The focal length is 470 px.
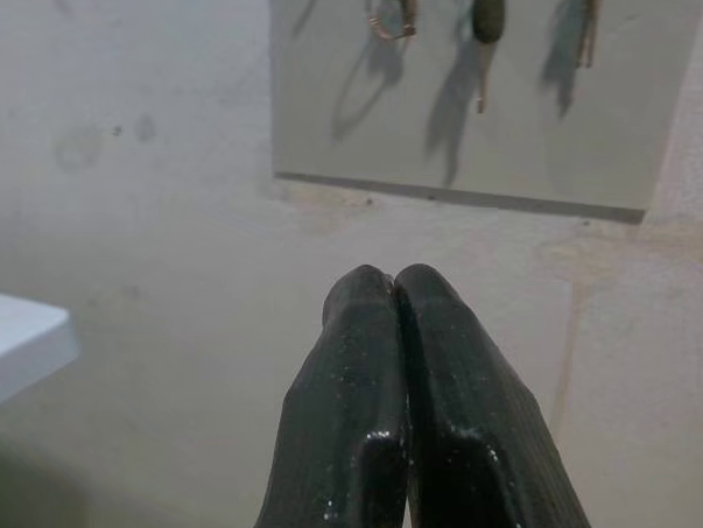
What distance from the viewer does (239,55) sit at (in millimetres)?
398

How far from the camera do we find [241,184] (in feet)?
1.457

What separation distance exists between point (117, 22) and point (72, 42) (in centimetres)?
6.2

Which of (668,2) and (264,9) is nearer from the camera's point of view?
(668,2)

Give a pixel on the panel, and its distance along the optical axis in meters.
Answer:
(489, 113), 0.334 meters

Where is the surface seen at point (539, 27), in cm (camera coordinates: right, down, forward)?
(12.1, -15.3, 30.1)

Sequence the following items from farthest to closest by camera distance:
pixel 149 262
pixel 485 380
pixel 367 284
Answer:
pixel 149 262 > pixel 367 284 > pixel 485 380

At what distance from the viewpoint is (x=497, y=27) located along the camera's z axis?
0.304m

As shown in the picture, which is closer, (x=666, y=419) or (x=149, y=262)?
(x=666, y=419)

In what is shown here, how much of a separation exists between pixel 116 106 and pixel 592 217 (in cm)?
44.6

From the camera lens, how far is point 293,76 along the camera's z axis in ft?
1.264

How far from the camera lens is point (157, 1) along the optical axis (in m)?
0.408

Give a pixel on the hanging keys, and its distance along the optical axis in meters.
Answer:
(484, 18), 0.303 meters

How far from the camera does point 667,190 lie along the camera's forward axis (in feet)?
1.030

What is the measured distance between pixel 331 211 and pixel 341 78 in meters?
0.112

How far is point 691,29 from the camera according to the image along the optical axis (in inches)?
10.89

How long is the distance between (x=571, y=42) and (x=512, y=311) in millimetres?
201

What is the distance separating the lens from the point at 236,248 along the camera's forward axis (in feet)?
1.557

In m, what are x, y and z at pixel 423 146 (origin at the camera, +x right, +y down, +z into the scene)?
(0.056, -0.091, 0.363)
